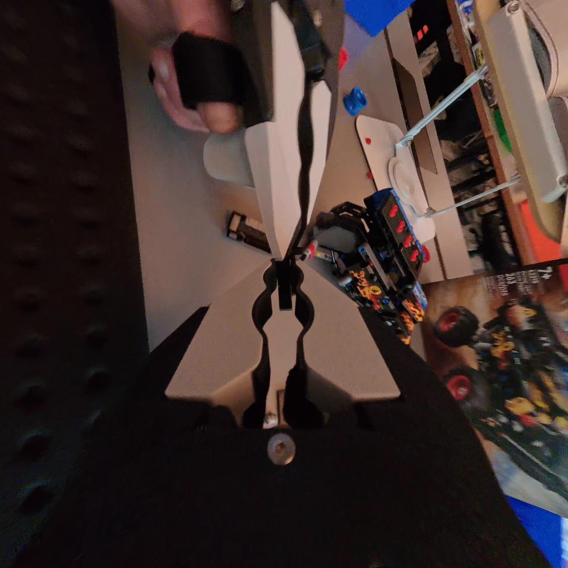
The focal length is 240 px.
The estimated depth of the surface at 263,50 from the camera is 9 cm.
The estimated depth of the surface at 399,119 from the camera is 48 cm.
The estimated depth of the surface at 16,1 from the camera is 13 cm.
